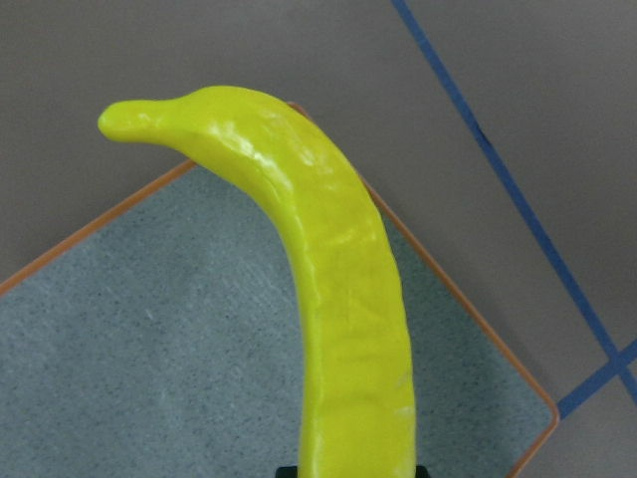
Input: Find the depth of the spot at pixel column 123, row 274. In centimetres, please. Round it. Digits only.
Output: 22
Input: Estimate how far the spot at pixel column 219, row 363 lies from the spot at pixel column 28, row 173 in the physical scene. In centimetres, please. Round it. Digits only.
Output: 15
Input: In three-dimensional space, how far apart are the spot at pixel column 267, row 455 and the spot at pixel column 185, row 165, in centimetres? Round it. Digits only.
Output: 15
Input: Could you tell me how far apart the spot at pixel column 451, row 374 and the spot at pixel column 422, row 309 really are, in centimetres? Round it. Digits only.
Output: 4
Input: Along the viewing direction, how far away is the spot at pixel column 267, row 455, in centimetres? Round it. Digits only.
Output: 22
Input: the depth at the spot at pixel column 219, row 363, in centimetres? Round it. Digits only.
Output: 23
